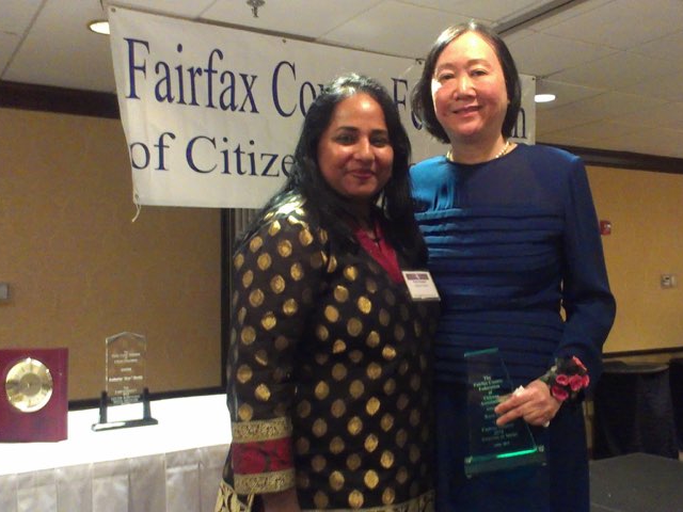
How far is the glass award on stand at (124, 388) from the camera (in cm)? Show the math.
Endpoints: (124, 332), (124, 429)
True span ~ 26.8 cm
Span in the image = 429 - 332 = 97 px
Focal length ~ 760 px
Distance = focal length * true span / span in the image = 760 * 26.8 / 97 = 210.0 cm
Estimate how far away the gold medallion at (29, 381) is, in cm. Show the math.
Endpoints: (29, 357), (29, 413)
True span ~ 13.4 cm
Span in the image = 413 - 357 = 56 px
Distance = focal length * true span / span in the image = 760 * 13.4 / 56 = 181.9 cm
